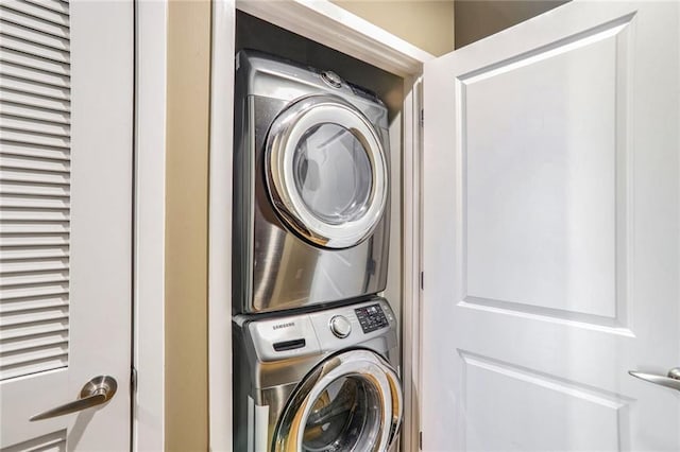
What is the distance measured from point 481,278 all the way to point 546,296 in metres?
0.22

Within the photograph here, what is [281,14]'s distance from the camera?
1.06 meters

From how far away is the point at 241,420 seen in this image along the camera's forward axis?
1.08m

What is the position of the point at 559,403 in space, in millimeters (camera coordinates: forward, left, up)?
(1077, -723, -586)

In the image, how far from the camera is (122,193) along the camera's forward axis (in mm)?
812

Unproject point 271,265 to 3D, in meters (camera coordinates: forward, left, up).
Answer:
(1.11, 0.23, -0.14)

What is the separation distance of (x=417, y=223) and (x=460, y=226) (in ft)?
0.71

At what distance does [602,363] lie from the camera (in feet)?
3.25

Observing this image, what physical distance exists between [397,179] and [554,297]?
2.67 feet

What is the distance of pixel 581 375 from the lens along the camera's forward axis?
1.03 metres

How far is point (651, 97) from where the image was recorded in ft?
2.98

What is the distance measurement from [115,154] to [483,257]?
1227 millimetres

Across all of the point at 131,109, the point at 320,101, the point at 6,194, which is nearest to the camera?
the point at 6,194

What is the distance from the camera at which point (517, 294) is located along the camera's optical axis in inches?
45.7

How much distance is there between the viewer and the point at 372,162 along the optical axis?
1.35 meters

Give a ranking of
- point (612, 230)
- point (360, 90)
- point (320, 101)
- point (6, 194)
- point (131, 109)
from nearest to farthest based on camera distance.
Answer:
point (6, 194), point (131, 109), point (612, 230), point (320, 101), point (360, 90)

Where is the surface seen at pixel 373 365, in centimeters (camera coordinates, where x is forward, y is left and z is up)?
(126, -13, -54)

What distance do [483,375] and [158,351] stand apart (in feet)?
3.69

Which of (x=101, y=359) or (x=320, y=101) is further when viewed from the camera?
(x=320, y=101)

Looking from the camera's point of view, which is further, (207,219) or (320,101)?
(320,101)

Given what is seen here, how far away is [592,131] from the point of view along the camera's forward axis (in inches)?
39.9

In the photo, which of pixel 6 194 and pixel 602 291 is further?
pixel 602 291

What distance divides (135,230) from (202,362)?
0.40 m
